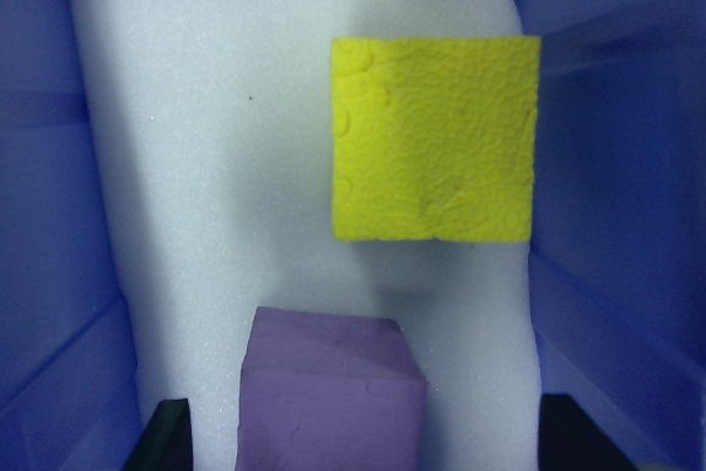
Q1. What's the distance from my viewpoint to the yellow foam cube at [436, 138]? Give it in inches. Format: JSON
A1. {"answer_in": 6.6}

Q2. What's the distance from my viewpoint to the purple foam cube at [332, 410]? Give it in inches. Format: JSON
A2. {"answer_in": 7.3}

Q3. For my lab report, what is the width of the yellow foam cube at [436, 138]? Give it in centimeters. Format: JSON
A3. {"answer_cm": 5.8}

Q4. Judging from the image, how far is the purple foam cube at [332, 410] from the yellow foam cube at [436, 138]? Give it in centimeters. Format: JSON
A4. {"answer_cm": 9.3}

